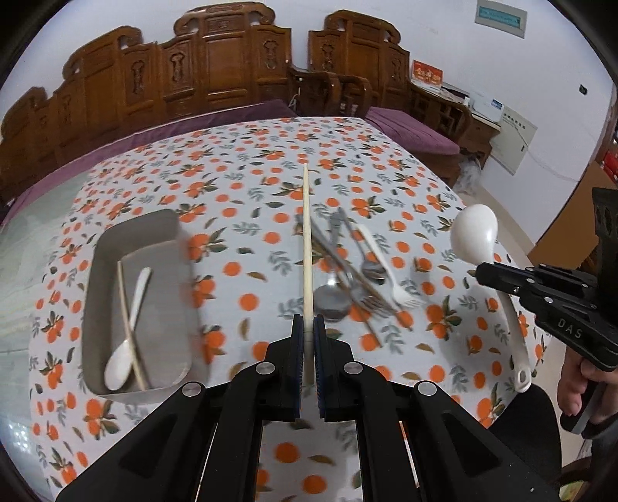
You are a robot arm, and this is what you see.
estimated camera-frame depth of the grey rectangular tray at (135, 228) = 24.5 centimetres
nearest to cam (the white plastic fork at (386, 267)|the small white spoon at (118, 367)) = the small white spoon
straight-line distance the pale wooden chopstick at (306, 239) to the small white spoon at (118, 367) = 22.1 centimetres
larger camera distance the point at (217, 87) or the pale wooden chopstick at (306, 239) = the point at (217, 87)
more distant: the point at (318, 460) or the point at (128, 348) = the point at (128, 348)
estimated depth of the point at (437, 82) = 114.3 centimetres
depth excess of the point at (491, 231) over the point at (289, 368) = 7.1 centimetres
